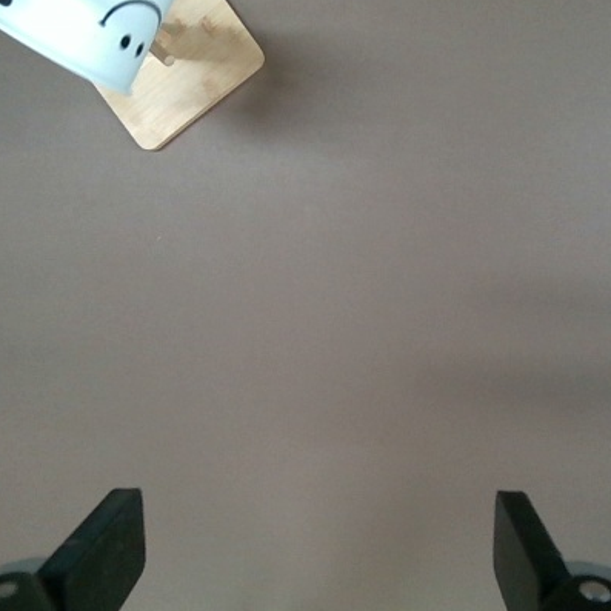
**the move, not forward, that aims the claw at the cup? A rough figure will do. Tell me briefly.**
134mm to the left and 198mm up in the gripper's frame.

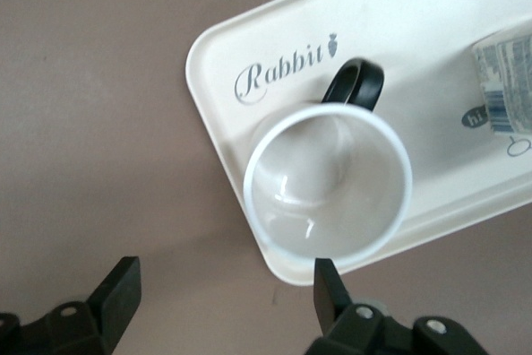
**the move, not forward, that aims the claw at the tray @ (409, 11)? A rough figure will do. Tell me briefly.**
130mm to the right and 157mm up in the gripper's frame.

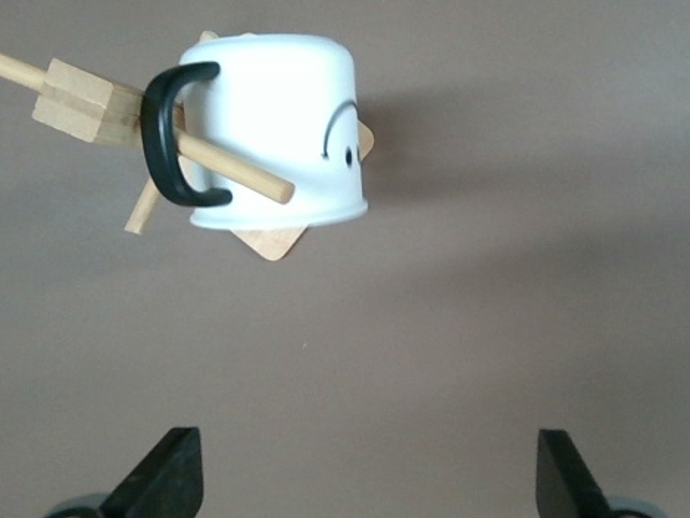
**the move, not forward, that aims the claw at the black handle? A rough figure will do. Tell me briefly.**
91mm to the left and 100mm up in the gripper's frame.

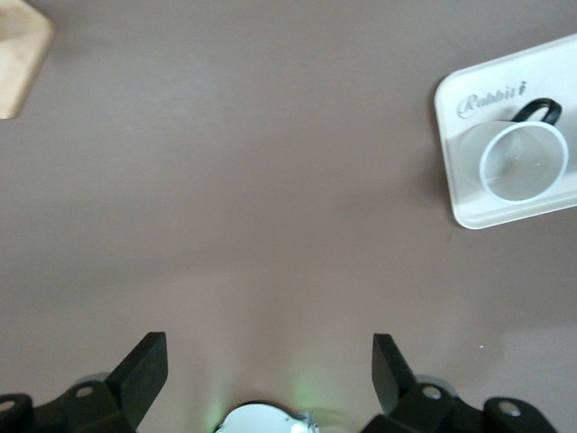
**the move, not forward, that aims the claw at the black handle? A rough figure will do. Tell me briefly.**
303mm to the right and 158mm up in the gripper's frame.

